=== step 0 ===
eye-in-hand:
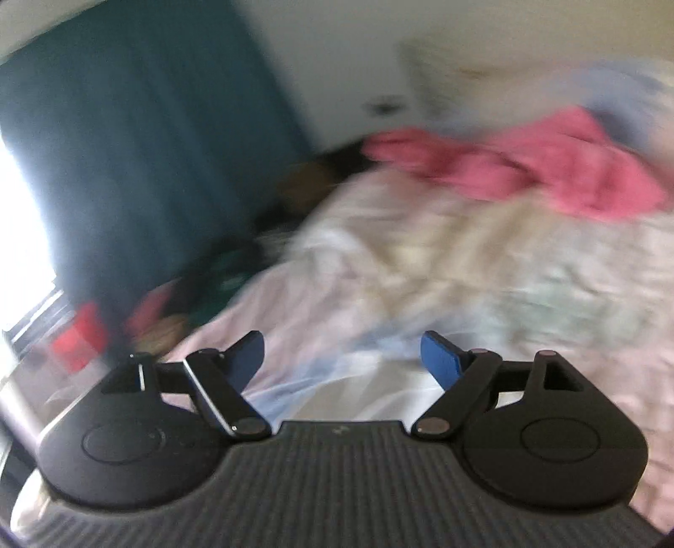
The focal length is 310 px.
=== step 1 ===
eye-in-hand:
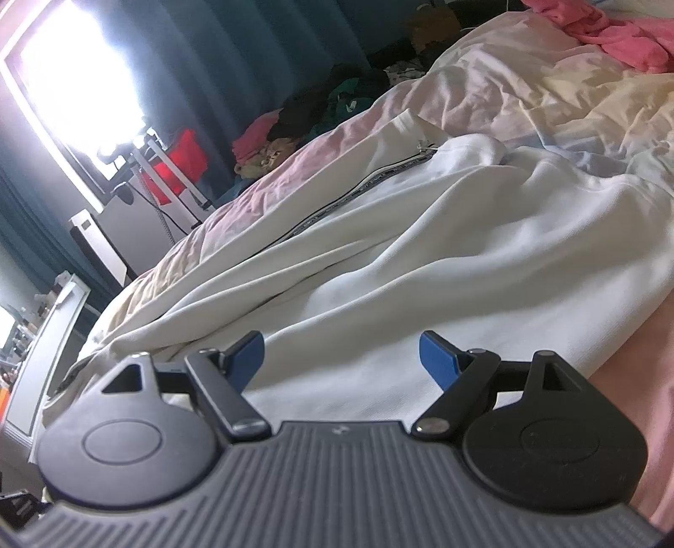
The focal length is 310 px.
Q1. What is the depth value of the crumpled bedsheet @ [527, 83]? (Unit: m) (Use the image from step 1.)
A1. 0.39 m

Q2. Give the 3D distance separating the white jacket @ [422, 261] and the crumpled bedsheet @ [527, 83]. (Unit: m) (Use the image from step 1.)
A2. 0.40 m

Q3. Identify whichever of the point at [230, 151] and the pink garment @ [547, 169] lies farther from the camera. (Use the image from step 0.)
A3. the point at [230, 151]

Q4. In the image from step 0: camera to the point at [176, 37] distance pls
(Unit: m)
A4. 1.28 m

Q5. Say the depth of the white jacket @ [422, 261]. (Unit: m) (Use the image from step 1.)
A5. 0.26 m

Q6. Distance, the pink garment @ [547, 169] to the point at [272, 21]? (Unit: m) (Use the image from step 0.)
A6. 1.77 m

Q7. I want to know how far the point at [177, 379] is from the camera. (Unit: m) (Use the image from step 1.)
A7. 0.08 m

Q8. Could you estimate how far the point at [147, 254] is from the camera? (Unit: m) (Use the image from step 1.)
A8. 1.67 m

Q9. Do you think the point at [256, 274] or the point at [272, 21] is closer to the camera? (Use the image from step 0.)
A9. the point at [256, 274]

